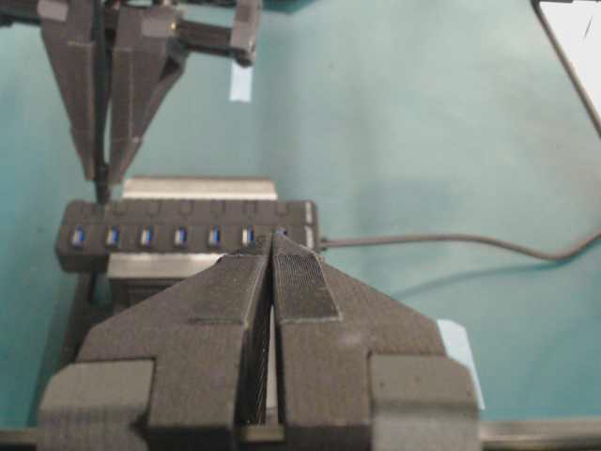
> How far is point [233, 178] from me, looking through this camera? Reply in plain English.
Relative to the camera, point [233, 178] sits at a depth of 41.8 centimetres.
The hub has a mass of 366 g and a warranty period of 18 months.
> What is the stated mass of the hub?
366 g
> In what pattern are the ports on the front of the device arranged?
In a single straight row
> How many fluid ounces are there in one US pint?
There are 16 US fluid ounces in one US pint.
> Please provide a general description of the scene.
A long, dark hub with a row of ports rests on a silver and black support above a blue-green surface, with a cable leading off to the right. Dark gripper fingers extend into view from the bottom, and another dark pair of jaws is visible at the upper left.
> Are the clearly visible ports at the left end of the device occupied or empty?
Empty
